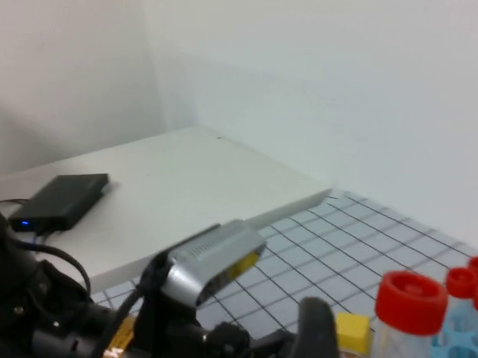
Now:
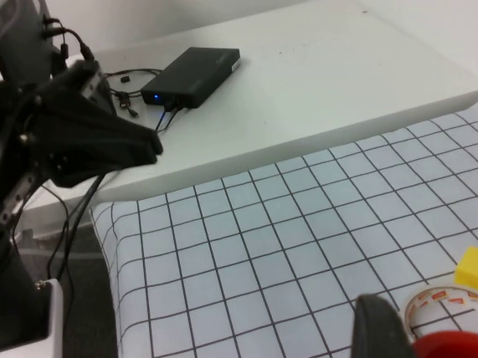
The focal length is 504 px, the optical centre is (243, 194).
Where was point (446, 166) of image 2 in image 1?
[309, 252]
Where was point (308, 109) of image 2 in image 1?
[181, 219]
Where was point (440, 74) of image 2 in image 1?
[291, 182]
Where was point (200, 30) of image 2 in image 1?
[65, 161]
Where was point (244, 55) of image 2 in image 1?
[114, 179]
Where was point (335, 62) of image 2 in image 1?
[200, 179]
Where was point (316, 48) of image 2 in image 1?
[181, 168]
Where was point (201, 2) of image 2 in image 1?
[64, 137]
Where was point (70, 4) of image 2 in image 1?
out of view
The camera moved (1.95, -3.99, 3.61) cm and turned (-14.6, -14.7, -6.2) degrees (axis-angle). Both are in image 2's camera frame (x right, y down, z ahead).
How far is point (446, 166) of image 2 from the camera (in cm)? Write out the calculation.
In image 1: (309, 252)
Lens distortion: small
Without the rotation = (309, 252) rotated by (14.6, 14.7, 6.2) degrees = (449, 137)
Shift in y = 137 - 166 = -29 px
Pixels from centre = 137 - 194 = -57 px
Depth = (focal length * move down - pixels from centre * move ahead) / shift = (504 * (-3.99) - (-57) * 3.61) / (-29) = (-2010.96 - (-205.77)) / (-29) = -1805.19 / (-29) = 62.2 cm
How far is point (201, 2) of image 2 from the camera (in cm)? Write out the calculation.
In image 1: (64, 137)
Lens distortion: small
Without the rotation = (64, 137) rotated by (14.6, 14.7, 6.2) degrees = (208, -6)
Shift in y = -6 - 2 = -8 px, too small to triangulate
Depth by eye: about 140.9 cm
